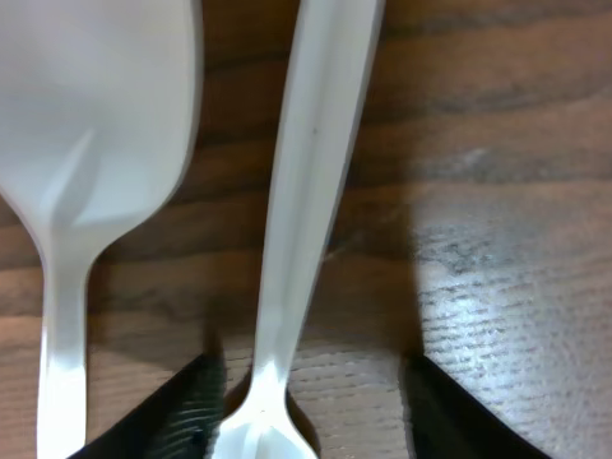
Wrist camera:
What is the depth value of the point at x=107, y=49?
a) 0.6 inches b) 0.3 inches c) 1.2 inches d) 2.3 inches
d
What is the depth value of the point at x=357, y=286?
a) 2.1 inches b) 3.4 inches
b
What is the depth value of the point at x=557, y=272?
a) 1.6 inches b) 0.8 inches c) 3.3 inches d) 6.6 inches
c
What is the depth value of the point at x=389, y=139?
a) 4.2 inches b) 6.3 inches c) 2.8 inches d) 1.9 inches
c
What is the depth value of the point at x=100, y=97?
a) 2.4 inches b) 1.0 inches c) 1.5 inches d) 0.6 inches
a
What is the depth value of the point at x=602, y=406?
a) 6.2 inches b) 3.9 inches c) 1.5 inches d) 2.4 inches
b
